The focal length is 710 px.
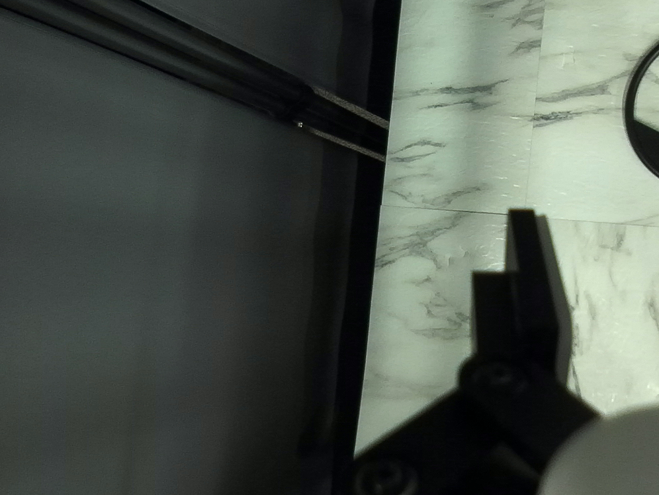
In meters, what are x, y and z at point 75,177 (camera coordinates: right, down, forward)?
(-0.186, -0.052, 0.584)

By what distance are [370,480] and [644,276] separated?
0.618 meters

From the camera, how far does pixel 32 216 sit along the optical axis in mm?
554

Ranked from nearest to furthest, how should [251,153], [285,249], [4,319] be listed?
[4,319]
[251,153]
[285,249]

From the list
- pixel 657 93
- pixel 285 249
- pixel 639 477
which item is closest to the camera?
pixel 639 477

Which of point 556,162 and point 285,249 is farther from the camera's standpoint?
point 285,249

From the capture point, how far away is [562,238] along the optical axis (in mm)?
682

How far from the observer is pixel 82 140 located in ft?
1.926

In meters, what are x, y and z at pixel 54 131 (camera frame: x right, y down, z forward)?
(-0.195, -0.084, 0.566)

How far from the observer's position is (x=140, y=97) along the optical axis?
634 mm

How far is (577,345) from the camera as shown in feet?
2.196

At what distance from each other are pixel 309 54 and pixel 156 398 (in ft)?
1.327

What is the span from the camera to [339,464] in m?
0.878

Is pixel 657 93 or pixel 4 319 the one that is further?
pixel 657 93

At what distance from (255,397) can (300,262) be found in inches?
6.37

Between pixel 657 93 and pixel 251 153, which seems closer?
pixel 657 93

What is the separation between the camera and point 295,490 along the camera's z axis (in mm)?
871

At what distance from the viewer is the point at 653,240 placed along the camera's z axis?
2.109ft

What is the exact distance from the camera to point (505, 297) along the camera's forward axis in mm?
128

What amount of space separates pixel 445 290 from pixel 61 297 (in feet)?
1.147

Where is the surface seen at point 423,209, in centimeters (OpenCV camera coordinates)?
(9.7, -4.0, 75.1)

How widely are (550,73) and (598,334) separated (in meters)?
0.261

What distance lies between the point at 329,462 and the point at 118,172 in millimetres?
482
